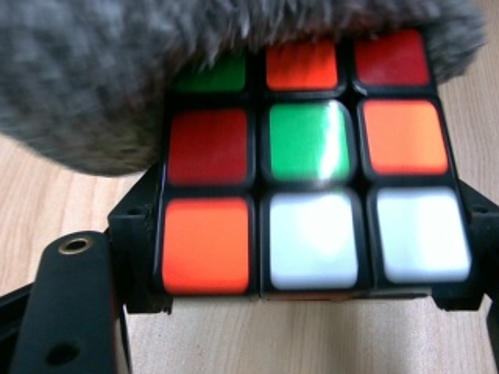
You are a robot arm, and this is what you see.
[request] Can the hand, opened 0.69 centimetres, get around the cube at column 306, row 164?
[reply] no
